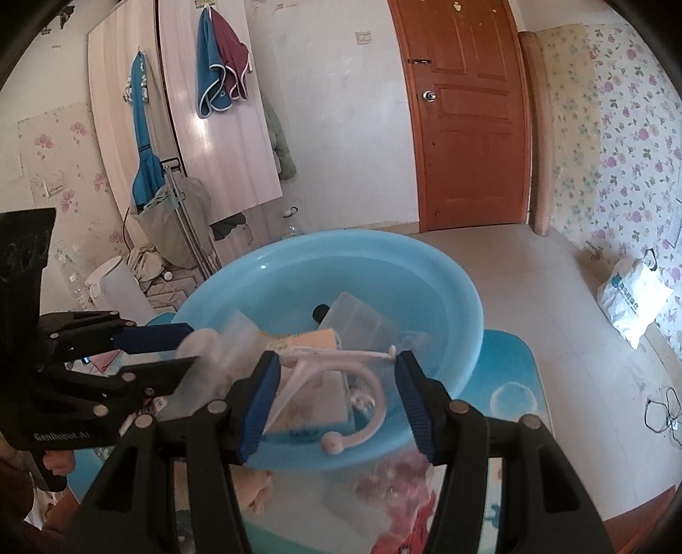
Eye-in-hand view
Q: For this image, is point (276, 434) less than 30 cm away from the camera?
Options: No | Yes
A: Yes
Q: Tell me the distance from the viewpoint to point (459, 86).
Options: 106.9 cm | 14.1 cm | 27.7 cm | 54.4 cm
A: 106.9 cm
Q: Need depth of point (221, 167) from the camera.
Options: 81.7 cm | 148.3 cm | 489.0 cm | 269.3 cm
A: 81.7 cm
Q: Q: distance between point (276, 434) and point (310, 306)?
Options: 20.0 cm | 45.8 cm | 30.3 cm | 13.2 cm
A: 20.0 cm
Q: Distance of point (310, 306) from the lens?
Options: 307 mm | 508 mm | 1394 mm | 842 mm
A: 307 mm
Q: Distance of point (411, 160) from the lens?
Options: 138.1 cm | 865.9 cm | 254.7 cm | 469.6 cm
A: 138.1 cm
